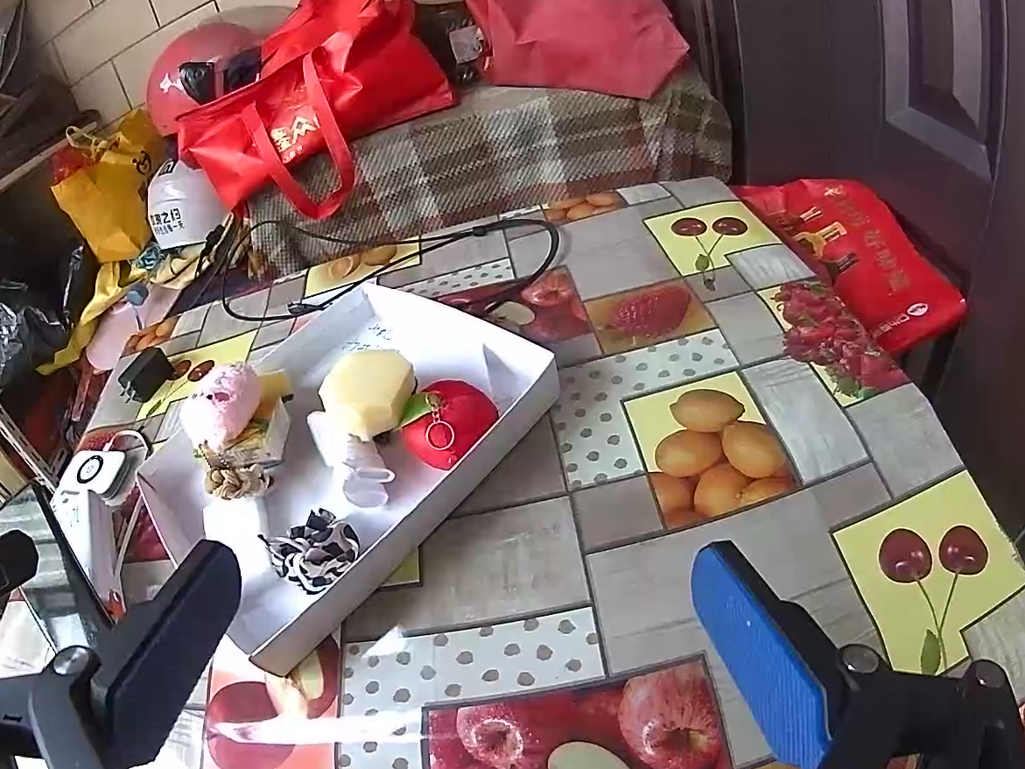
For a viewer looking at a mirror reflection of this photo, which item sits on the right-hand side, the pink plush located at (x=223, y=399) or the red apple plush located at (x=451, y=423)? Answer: the pink plush
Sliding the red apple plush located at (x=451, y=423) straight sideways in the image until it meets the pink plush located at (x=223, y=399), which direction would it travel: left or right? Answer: left
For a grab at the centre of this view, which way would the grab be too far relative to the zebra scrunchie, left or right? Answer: right
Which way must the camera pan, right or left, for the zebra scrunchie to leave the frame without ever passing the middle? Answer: right
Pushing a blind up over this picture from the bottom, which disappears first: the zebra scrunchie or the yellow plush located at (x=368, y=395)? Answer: the zebra scrunchie
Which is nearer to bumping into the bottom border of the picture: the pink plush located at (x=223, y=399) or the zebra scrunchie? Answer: the zebra scrunchie
